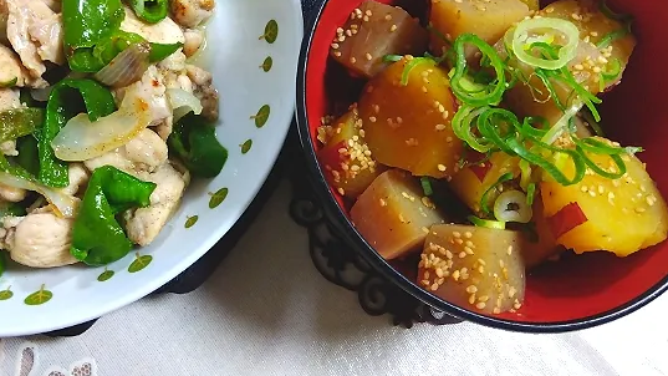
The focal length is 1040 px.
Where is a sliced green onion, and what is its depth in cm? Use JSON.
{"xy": [545, 36], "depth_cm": 37.9}
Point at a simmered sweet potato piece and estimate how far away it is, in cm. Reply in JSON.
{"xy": [607, 209], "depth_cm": 36.5}
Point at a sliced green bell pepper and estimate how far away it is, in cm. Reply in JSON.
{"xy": [62, 113], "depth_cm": 44.1}
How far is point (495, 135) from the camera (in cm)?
36.3
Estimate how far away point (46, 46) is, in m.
0.436
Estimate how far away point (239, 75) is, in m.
0.475
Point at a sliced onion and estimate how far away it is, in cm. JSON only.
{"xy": [101, 132], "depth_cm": 43.3}
